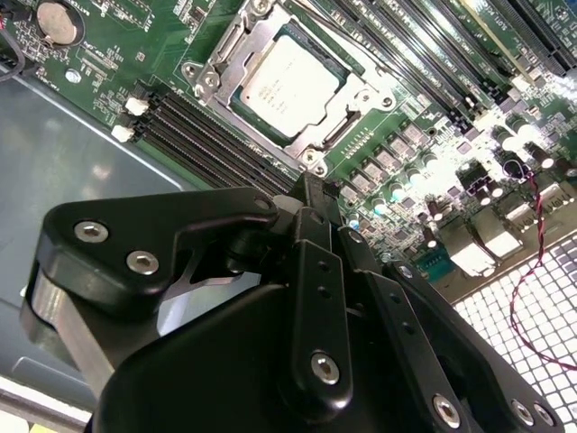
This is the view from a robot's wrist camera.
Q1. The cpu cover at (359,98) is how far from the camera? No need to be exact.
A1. 0.19 m.

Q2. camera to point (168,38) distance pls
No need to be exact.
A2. 0.19 m.

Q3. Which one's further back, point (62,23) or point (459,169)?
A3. Point (459,169).

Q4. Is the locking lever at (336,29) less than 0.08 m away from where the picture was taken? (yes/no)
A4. No.

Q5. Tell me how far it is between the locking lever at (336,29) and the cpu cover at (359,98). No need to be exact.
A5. 0.04 m.

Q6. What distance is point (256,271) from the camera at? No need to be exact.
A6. 0.11 m.

